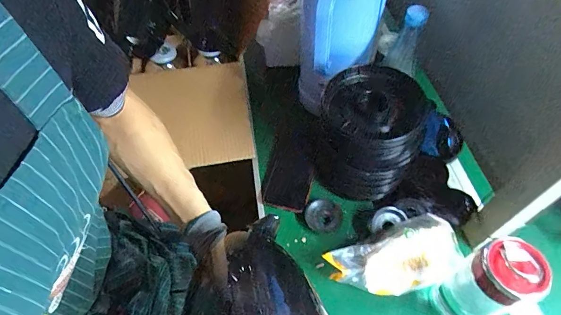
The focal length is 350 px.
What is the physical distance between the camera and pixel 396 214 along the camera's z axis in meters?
0.549

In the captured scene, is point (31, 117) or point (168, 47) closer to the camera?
point (31, 117)

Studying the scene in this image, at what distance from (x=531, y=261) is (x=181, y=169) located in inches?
16.00

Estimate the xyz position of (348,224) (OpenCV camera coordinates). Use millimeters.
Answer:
(110, 109, 563)

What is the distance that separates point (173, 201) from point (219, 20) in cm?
43.7

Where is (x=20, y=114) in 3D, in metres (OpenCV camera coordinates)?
(-0.160, -0.026, 0.213)

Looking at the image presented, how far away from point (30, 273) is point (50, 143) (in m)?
0.146

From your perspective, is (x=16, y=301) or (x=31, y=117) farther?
(x=16, y=301)

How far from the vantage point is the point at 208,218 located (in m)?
0.430

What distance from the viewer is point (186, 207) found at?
0.430 metres

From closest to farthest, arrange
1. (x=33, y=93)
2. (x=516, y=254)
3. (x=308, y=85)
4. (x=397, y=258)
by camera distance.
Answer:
(x=33, y=93)
(x=516, y=254)
(x=397, y=258)
(x=308, y=85)

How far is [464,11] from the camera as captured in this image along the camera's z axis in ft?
1.902

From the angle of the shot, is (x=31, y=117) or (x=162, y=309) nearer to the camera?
(x=31, y=117)

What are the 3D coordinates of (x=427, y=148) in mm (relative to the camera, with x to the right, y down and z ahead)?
(259, -15, 608)

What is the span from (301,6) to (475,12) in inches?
11.54

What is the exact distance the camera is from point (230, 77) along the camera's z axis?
0.699 metres

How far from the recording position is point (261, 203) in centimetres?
59.4

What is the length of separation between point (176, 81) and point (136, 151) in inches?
13.41

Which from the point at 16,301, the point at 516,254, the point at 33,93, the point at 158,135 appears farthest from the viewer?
the point at 158,135

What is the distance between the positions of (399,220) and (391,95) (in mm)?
200

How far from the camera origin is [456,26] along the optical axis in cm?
62.8

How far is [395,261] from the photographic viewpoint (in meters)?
0.488

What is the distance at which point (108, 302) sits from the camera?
0.396m
